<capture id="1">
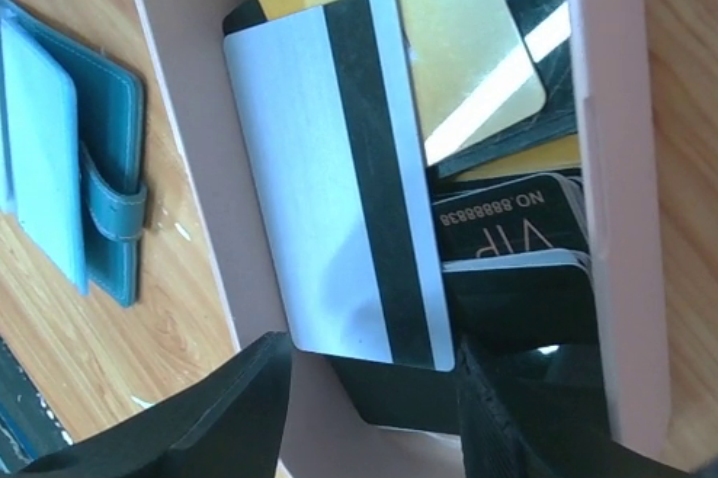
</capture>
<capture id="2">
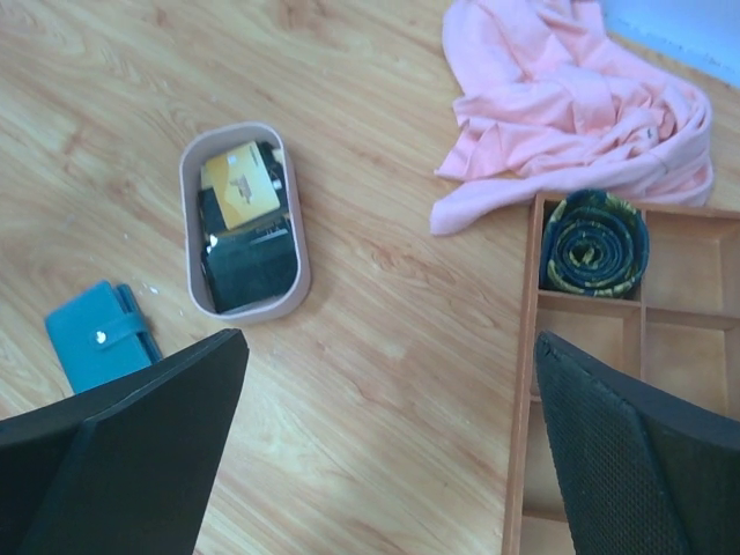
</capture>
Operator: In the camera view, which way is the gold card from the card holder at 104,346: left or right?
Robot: right
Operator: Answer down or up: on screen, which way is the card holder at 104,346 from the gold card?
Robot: down
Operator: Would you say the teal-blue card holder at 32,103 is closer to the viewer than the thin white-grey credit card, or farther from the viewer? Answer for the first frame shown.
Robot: farther
